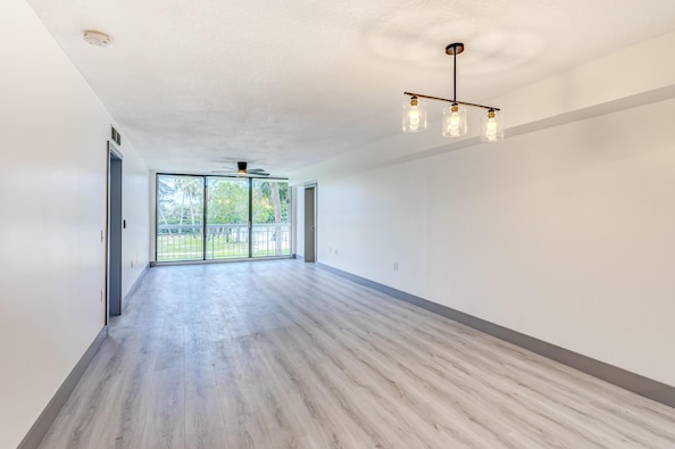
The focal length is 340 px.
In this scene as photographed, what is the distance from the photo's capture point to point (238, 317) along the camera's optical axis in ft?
14.2

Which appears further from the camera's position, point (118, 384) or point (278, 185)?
point (278, 185)

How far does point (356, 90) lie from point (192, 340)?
117 inches

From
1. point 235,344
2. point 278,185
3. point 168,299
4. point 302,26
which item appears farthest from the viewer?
point 278,185

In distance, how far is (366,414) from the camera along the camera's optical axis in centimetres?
227

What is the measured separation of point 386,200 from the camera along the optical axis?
555 centimetres

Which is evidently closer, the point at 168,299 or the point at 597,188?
the point at 597,188

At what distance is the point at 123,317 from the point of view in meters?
4.26

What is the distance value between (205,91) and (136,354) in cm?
251

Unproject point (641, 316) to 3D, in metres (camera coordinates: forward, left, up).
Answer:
(2.56, -2.24, -0.68)

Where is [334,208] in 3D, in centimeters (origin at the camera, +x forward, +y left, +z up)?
(742, 7, 35)

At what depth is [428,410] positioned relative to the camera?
7.60 feet

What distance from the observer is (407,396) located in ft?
8.21

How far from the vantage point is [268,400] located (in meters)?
2.42

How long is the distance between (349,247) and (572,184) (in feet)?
14.1

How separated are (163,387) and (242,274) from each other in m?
4.75

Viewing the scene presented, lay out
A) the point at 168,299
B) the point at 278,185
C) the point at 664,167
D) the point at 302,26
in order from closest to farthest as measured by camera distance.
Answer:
the point at 302,26 < the point at 664,167 < the point at 168,299 < the point at 278,185

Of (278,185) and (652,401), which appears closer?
(652,401)

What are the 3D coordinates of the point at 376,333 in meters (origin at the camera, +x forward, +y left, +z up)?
(3.77, -0.43, -1.19)

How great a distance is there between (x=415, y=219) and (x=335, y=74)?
8.88 ft

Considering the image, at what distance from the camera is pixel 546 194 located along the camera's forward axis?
3.19m

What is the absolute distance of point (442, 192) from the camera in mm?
4407

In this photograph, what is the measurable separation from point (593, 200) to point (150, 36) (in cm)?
350
